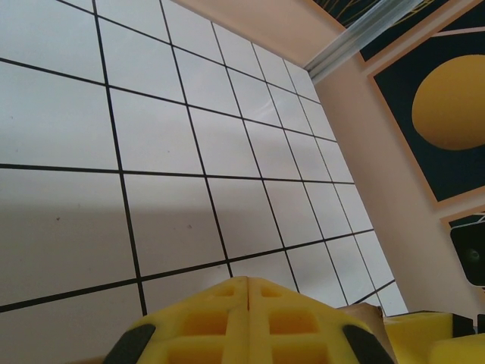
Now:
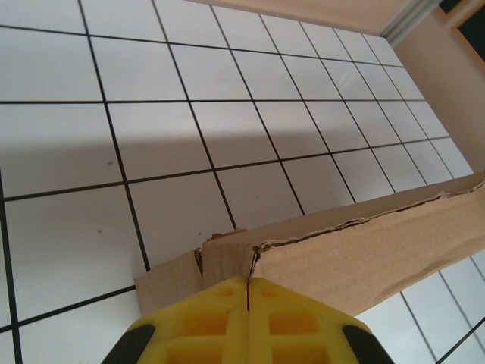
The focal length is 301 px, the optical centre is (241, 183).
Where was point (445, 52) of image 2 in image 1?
[361, 98]
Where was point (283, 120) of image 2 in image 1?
[147, 121]
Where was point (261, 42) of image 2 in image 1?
[150, 24]
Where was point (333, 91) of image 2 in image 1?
[232, 105]
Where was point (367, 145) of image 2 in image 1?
[259, 175]
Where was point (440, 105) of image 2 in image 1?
[351, 150]
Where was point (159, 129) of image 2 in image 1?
out of view
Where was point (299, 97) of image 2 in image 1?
[182, 100]
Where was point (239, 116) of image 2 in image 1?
[73, 100]
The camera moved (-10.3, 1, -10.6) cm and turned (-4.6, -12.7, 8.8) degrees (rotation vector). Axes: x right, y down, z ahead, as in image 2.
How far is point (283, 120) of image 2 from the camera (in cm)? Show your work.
Same point in image 1: (147, 121)
Lens distortion: small
With the camera's turn undone = (147, 121) rotated by (4.6, 12.7, -8.8) degrees = (206, 109)
Shift in x = 206 − 283 = -77 px
Pixels from centre = 206 − 241 = -35 px
Depth = (focal length × move right − pixels from centre × move ahead) / shift = (301 × (-10.3) − (-35) × (-10.6)) / (-77) = (-3100.3 − 371) / (-77) = -3471.3 / (-77) = 45.1 cm
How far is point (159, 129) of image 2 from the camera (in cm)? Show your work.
Same point in image 1: out of view, so can't triangulate
Estimated depth ≈ 34.3 cm
